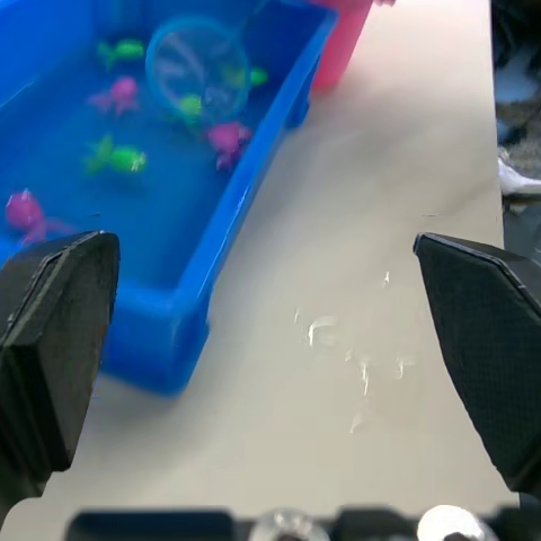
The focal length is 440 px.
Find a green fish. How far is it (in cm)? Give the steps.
Location: (123, 158)
Edge pixels: (94, 154), (142, 153)
Size in the image = sqrt((142 - 94)^2 + (154 - 153)^2) = 48 px
True size: about 2.7 cm
Depth = focal length * true size / size in the image = 440 * 2.7 / 48 = 24.8 cm
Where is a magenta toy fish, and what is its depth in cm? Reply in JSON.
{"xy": [121, 98], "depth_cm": 29.3}
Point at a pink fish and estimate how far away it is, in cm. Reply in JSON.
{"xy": [228, 138], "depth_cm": 27.6}
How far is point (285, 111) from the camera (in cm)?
22.6
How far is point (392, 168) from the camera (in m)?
0.311
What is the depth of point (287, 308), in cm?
23.0
